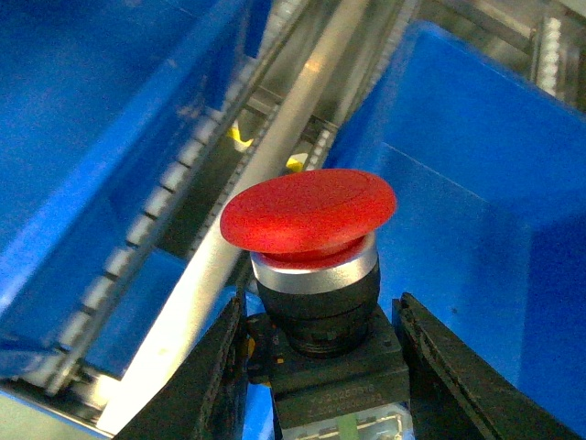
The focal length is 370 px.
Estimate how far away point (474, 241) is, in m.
0.468
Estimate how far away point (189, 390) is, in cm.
6.7
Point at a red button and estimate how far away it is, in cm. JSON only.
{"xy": [309, 214], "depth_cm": 7.0}
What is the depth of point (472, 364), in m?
0.070
